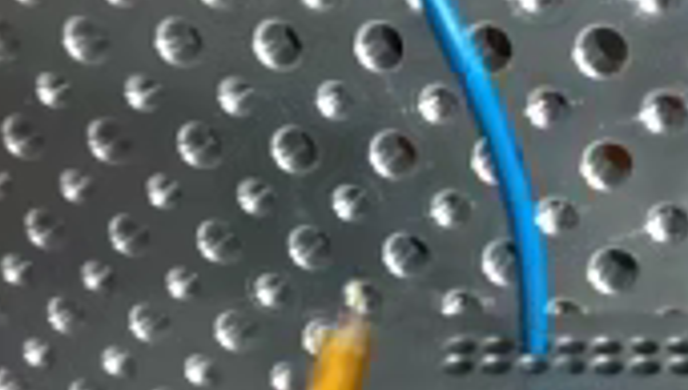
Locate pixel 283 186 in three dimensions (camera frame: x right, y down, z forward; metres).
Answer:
(-0.011, -0.002, 0.233)

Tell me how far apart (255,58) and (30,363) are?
3.88 inches

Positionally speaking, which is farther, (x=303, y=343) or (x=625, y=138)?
(x=303, y=343)

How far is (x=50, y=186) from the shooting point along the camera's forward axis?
25.8cm

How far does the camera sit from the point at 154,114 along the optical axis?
9.43 inches

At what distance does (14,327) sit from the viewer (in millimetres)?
278

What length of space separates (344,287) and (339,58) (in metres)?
0.05

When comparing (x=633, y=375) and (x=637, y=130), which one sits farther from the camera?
(x=637, y=130)

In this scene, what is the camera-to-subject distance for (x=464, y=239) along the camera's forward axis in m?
0.22

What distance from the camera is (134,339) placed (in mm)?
265

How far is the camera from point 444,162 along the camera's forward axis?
0.21 meters

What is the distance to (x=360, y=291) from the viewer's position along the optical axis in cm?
23.6

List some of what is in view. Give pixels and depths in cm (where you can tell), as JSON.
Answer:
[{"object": "connector", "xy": [569, 383], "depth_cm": 11.4}, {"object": "cable", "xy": [448, 30]}]

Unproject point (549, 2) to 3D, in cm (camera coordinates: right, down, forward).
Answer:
(3.3, -3.2, 19.7)

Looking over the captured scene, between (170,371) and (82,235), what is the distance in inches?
1.33

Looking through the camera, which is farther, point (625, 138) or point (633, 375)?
point (625, 138)

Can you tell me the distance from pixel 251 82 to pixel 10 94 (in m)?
0.05

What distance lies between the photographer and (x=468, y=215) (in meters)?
0.22
